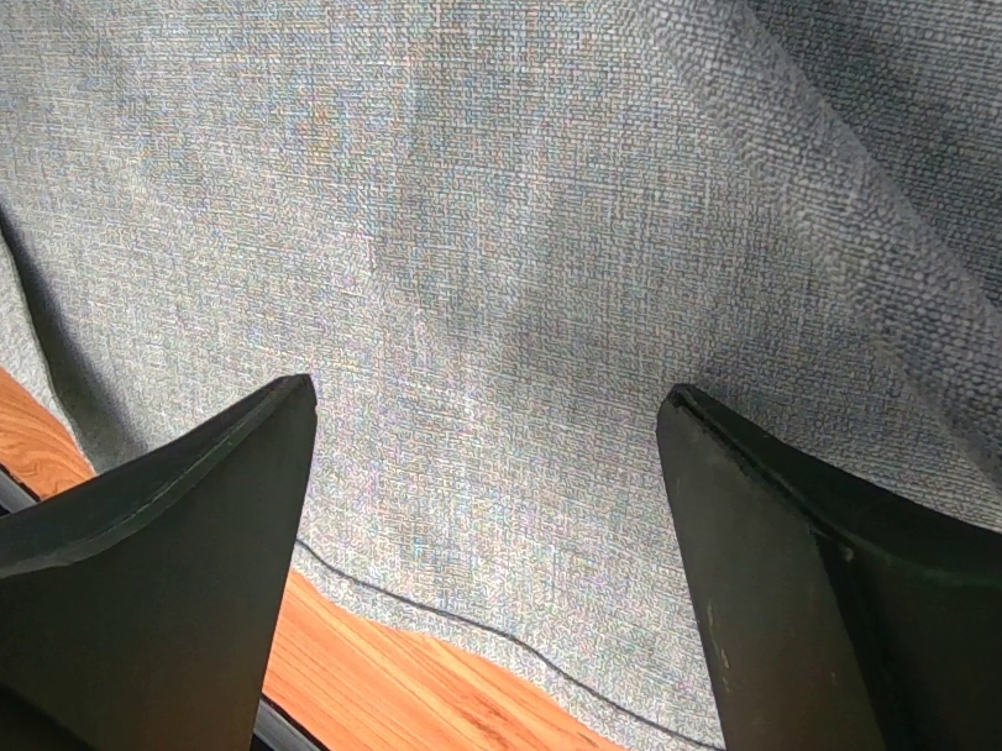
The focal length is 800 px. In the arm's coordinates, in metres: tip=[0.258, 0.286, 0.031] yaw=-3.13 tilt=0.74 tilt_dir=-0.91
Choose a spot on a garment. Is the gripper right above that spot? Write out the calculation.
Garment: at (529, 141)
Spot straight below the gripper: (537, 360)
Error right in the picture ≈ -0.001 m
Error up in the picture ≈ 0.045 m
Picture right, in the arm's axes = (cos(yaw), sin(yaw)) = (cos(-3.13), sin(-3.13)) = (-1.000, -0.012)
Picture up, in the arm's axes = (-sin(yaw), cos(yaw)) = (0.012, -1.000)
Move = error right × picture right + error up × picture up = -0.001 × (-1.000, -0.012) + 0.045 × (0.012, -1.000) = (0.002, -0.045) m
New position = tip + move = (0.258, 0.286) + (0.002, -0.045) = (0.260, 0.241) m
Distance to move = √(0.002² + (-0.045)²) = 0.045 m
Lined up (within 0.02 m)? 0.045 ≥ 0.02, so no
